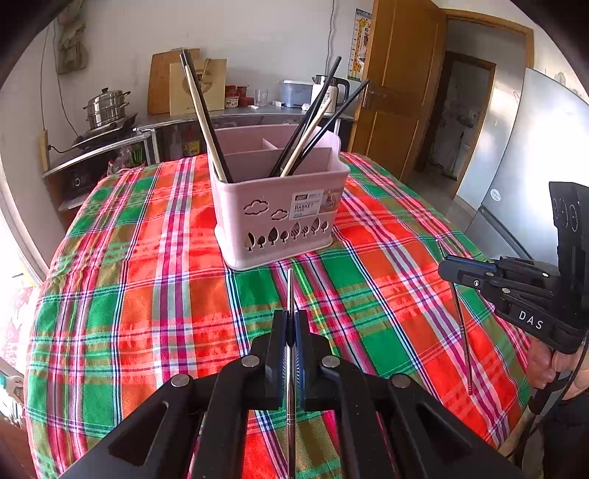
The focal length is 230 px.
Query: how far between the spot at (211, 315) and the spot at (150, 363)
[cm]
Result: Roughly 8.1 cm.
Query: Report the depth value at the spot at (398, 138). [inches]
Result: Roughly 54.2 in.
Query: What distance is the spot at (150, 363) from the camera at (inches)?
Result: Roughly 6.5 in.
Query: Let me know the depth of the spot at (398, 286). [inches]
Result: Roughly 10.4 in.
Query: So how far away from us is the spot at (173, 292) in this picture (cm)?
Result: Roughly 22.1 cm.
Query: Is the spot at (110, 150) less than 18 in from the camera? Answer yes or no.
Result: No.
